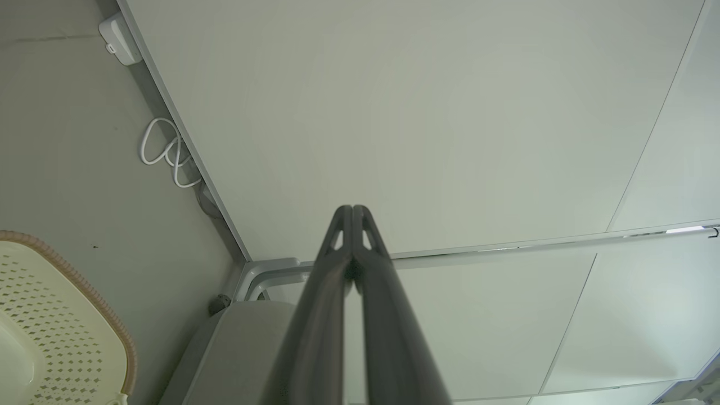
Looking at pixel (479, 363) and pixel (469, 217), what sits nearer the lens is pixel (469, 217).
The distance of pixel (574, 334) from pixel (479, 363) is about 17.0 inches.
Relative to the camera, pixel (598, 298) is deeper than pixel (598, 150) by 11.9 inches.
